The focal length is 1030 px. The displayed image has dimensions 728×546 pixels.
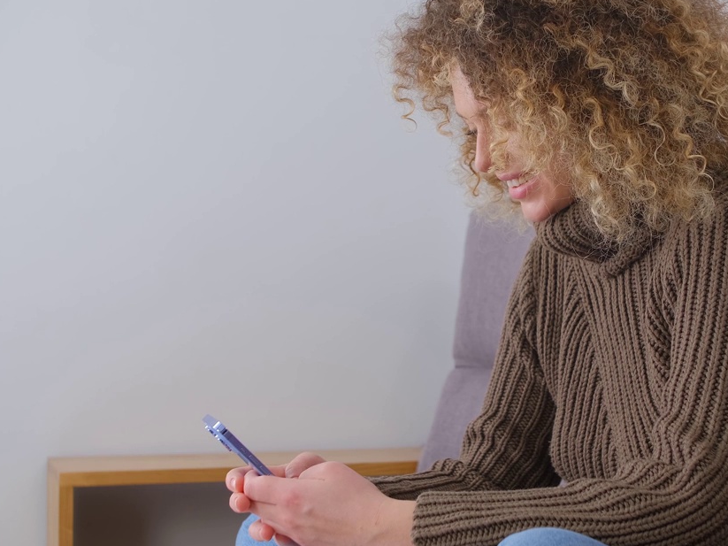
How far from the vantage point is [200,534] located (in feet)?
7.28

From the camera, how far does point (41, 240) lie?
207cm

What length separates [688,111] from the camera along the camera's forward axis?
95cm

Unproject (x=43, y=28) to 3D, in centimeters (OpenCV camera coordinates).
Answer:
(-63, -48, 205)

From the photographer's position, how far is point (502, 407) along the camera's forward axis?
1.16 m

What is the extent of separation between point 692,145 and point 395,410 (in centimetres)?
152

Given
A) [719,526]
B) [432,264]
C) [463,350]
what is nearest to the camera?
[719,526]

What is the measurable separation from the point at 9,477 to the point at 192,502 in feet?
1.23

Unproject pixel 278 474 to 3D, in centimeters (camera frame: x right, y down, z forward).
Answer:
(-9, 21, 107)

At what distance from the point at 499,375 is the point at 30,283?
1.20 m

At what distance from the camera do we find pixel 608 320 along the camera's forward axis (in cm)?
104

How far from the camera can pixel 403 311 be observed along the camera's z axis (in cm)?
237

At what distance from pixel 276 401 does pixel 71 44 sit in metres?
0.85

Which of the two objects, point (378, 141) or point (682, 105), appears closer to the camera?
point (682, 105)

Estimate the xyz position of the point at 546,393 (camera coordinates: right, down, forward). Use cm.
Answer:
(21, 14, 116)

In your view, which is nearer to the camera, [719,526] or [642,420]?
[719,526]

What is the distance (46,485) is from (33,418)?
140mm

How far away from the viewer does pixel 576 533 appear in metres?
0.73

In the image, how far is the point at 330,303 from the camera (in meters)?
2.30

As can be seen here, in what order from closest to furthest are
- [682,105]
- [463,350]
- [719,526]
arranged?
[719,526] → [682,105] → [463,350]

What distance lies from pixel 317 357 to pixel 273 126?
516 mm

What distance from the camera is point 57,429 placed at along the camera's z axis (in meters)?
2.09

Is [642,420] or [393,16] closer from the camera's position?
[642,420]
